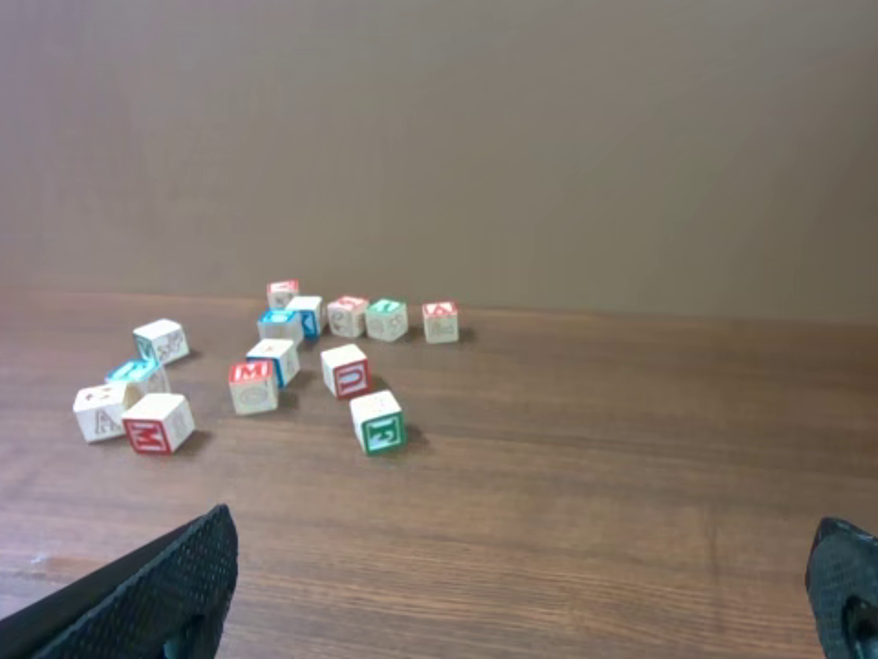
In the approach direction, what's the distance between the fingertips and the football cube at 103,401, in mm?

285 mm

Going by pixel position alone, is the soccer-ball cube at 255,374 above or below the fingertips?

above

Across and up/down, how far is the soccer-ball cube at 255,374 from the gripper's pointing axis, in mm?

left: 210 mm, down: 152 mm

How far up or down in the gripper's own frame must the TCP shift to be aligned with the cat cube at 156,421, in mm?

down: 156 mm

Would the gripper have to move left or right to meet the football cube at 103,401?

left

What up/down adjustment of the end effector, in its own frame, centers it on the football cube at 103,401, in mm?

down: 150 mm

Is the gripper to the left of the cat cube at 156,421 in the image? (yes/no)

no

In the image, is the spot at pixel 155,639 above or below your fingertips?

below

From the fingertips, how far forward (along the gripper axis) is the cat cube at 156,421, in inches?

10.6 in

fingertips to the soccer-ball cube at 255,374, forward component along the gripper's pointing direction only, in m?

0.330 m

